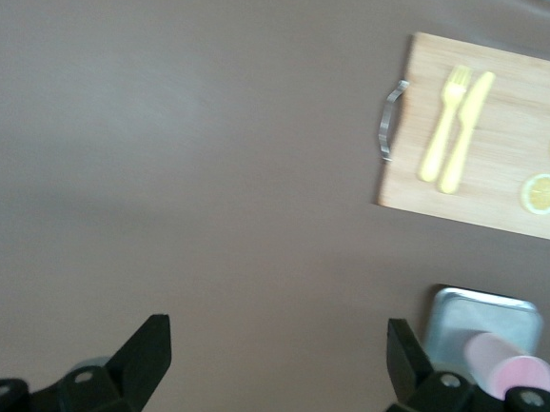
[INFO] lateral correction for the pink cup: 10in right
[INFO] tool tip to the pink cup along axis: 10in
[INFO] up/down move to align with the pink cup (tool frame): 6in down
